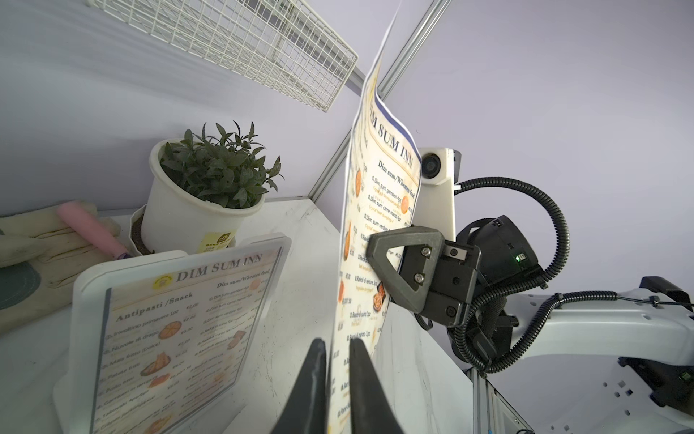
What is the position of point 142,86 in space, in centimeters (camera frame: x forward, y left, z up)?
(33.4, 27.4, 16.5)

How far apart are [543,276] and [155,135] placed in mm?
547

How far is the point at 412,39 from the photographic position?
0.703 meters

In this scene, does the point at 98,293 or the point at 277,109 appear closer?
the point at 98,293

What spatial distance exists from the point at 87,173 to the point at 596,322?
67.8 centimetres

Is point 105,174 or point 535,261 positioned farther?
point 105,174

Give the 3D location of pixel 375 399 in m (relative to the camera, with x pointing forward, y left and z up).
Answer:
(0.065, -0.009, -0.046)

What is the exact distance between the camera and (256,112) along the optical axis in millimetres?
499

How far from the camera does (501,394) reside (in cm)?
71.0

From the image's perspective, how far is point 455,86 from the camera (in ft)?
2.230

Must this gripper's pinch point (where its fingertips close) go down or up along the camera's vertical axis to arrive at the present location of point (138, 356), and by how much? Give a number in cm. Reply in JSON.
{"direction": "down", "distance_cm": 4.8}

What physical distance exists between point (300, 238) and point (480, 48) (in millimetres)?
674

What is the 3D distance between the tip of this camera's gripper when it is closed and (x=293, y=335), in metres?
0.385

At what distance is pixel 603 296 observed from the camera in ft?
0.943

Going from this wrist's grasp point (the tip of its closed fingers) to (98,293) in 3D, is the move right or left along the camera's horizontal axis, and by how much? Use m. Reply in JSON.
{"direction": "left", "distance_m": 0.137}

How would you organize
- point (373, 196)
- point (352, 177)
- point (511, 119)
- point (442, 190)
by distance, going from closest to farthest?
point (352, 177), point (373, 196), point (442, 190), point (511, 119)

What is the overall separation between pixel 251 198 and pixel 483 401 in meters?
0.751

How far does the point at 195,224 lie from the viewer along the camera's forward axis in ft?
1.135

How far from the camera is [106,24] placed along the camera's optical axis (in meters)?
0.274

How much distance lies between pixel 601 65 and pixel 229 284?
835mm

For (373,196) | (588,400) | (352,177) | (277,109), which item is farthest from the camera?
(277,109)

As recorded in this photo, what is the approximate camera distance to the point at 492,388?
0.703m

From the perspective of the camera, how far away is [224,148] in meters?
0.339

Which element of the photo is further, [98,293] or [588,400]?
[588,400]

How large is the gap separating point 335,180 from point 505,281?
68.5cm

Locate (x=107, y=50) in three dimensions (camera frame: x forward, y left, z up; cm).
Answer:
(28.8, 27.8, 18.2)

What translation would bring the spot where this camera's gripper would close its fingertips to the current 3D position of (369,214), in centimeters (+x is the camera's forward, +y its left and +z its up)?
(6.6, -1.9, 5.0)
